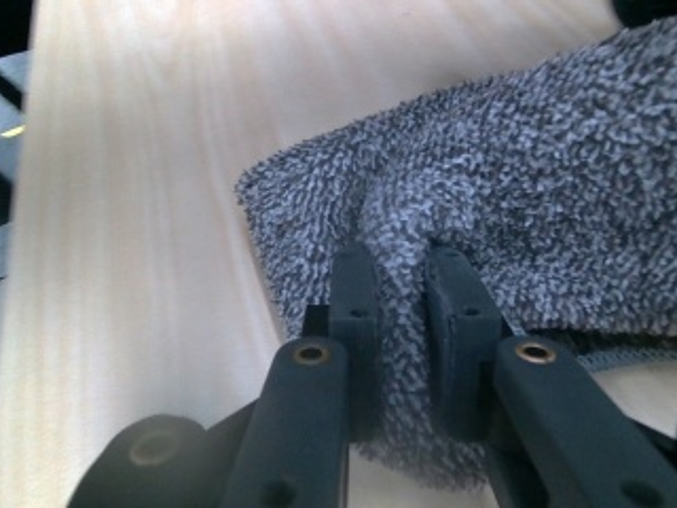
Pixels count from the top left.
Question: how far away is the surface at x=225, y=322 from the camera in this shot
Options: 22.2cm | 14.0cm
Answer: 14.0cm

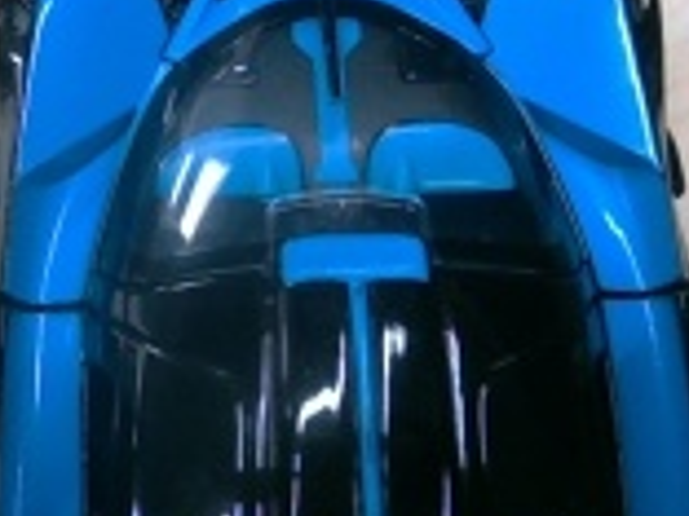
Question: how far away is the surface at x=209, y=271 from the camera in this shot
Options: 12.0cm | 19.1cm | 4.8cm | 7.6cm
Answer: 7.6cm

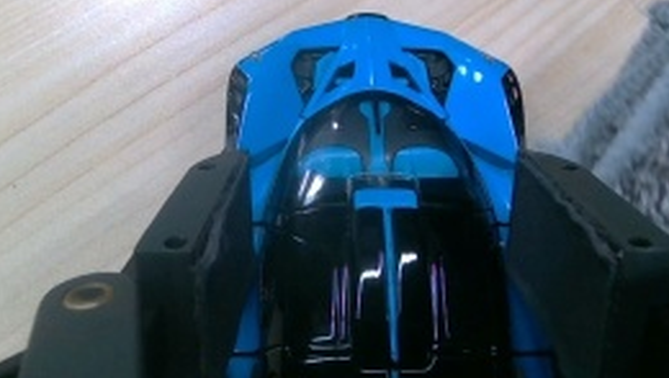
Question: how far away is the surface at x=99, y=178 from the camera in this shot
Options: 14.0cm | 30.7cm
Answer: 14.0cm

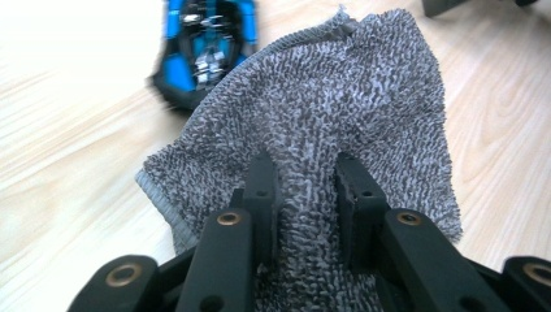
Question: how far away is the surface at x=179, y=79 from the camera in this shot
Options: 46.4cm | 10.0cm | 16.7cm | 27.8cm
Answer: 16.7cm

